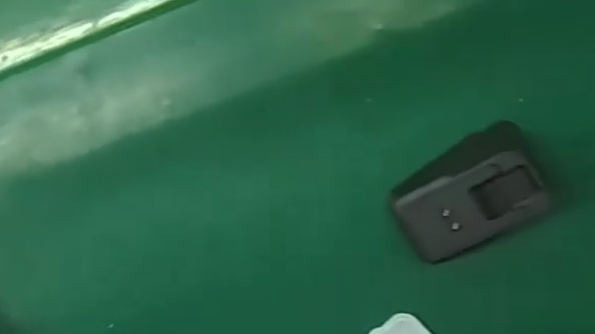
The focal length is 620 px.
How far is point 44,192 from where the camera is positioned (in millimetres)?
302

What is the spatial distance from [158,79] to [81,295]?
0.117 m

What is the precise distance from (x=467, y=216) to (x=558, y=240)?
6.6 cm

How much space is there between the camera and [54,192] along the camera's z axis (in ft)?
0.990

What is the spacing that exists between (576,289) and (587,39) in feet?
0.397

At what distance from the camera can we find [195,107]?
0.984ft

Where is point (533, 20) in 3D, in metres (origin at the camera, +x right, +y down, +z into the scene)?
(0.116, -0.072, 0.308)

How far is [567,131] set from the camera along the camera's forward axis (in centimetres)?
30.6

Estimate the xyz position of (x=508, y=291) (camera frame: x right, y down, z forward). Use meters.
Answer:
(0.103, 0.061, 0.305)

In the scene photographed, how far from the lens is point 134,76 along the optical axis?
293mm

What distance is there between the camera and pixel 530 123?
0.310 meters

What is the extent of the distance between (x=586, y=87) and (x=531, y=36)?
36 millimetres

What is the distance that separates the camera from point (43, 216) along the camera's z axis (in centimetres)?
30.4

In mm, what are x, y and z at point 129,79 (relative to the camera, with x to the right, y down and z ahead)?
(-81, -42, 293)

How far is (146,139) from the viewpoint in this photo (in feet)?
0.982

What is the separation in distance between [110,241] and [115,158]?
43mm

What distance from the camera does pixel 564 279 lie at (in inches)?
11.89
